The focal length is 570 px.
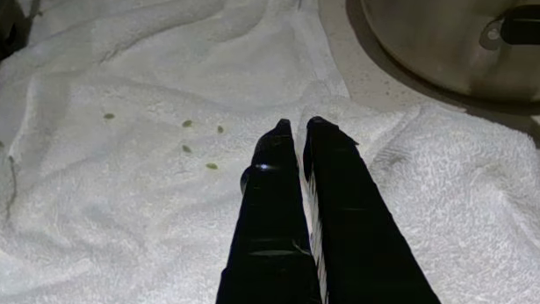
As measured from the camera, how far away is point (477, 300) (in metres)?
0.27

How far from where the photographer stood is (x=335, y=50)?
0.51m

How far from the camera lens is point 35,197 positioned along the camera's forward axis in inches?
14.89

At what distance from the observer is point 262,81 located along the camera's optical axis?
47.0 centimetres

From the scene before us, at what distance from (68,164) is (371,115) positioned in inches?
8.40

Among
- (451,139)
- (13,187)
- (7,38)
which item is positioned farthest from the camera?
(7,38)

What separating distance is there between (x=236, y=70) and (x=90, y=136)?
134 mm

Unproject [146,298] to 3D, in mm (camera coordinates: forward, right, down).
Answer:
(332, -72, 86)

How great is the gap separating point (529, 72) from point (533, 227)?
0.16 meters

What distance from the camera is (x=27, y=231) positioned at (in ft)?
1.19

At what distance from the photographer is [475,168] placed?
29.9 centimetres

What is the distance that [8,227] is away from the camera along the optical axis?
36.6 cm

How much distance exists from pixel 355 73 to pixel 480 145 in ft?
0.65

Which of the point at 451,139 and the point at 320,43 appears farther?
the point at 320,43

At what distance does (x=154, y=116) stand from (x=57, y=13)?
0.556 ft

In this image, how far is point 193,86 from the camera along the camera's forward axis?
46.5 centimetres

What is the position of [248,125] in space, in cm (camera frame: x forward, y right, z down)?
(42.2, -1.5, -2.0)

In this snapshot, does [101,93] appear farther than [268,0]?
No

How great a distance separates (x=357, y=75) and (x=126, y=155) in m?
0.21

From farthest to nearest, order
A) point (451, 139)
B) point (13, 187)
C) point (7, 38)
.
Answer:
point (7, 38) → point (13, 187) → point (451, 139)

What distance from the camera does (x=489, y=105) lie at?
1.493 feet

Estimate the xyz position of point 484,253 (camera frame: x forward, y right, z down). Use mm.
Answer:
(278, 105, 50)

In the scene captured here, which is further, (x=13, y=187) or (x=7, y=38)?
(x=7, y=38)
